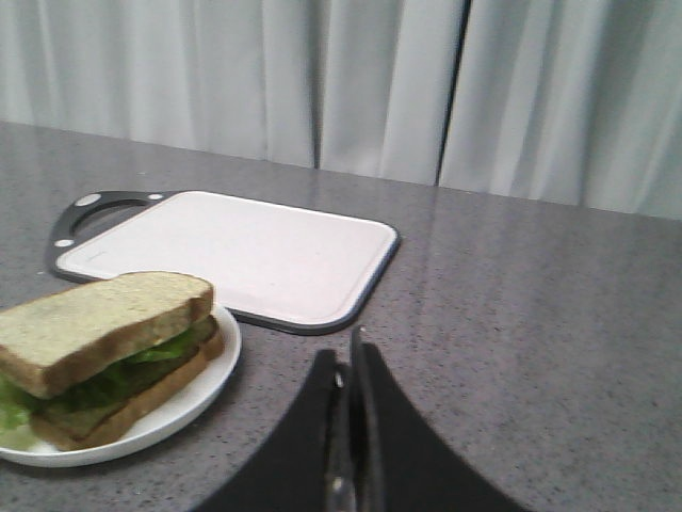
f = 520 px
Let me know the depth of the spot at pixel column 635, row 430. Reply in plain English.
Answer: The camera depth at the spot at pixel column 635, row 430 is 359 mm.
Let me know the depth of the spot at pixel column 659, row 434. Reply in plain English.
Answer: The camera depth at the spot at pixel column 659, row 434 is 356 mm.
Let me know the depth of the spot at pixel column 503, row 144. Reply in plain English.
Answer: The camera depth at the spot at pixel column 503, row 144 is 753 mm.
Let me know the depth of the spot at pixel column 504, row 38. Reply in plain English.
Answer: The camera depth at the spot at pixel column 504, row 38 is 696 mm.
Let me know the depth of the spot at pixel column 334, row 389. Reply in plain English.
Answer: The camera depth at the spot at pixel column 334, row 389 is 93 mm.
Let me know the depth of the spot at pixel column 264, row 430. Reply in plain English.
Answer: The camera depth at the spot at pixel column 264, row 430 is 339 mm.
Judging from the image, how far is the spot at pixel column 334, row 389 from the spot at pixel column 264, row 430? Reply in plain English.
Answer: In the real scene, the spot at pixel column 334, row 389 and the spot at pixel column 264, row 430 are separated by 268 mm, point to point.
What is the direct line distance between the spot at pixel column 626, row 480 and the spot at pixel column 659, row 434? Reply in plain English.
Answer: The real-world distance between the spot at pixel column 626, row 480 and the spot at pixel column 659, row 434 is approximately 56 mm.
